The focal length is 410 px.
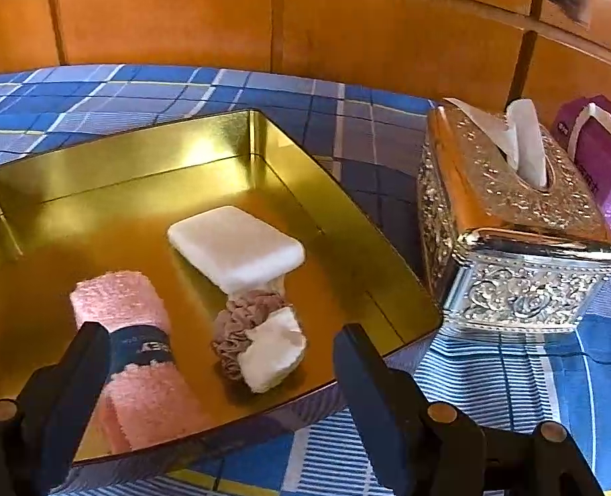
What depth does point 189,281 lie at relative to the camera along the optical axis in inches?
11.13

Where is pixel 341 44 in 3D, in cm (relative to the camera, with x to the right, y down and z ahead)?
(6.2, -29.1, 54.8)

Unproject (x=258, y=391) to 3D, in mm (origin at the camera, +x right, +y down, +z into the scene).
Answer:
(-21, 72, 196)

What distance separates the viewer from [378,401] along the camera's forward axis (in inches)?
3.42

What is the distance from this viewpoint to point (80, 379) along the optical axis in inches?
3.28

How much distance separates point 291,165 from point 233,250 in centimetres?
12.1

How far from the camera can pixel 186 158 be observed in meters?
0.375

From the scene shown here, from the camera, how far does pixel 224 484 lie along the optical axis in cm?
18.7

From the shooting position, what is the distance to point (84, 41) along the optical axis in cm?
56.0

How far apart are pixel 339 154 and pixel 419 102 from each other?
22.0cm

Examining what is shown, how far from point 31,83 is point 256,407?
623mm

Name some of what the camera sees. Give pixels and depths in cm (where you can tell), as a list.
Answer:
- white sponge (237,247): 25.3 cm
- gold tray (117,180): 35.1 cm
- purple box (606,153)
- rolled pink towel (130,341): 19.6 cm
- ornate silver tissue box (512,234): 20.8 cm

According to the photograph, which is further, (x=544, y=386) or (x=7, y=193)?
(x=7, y=193)

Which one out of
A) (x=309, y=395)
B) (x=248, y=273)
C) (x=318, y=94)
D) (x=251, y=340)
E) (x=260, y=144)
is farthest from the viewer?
(x=318, y=94)

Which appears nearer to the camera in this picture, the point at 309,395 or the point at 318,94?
the point at 309,395

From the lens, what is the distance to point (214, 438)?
16.5 cm

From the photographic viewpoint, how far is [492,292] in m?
0.229

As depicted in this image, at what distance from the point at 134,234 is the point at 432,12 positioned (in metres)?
0.493
